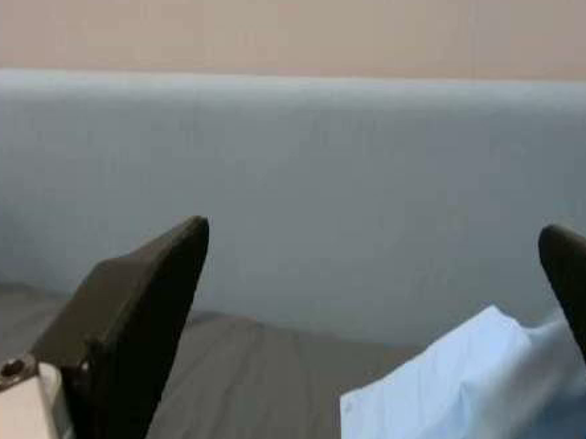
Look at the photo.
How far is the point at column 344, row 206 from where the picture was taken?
~0.813 meters
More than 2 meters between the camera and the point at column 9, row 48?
No
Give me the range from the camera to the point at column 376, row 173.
~0.789 meters
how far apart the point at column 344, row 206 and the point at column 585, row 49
~0.504 meters
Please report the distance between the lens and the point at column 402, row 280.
~0.793 meters
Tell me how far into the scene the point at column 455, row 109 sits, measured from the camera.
~0.733 meters
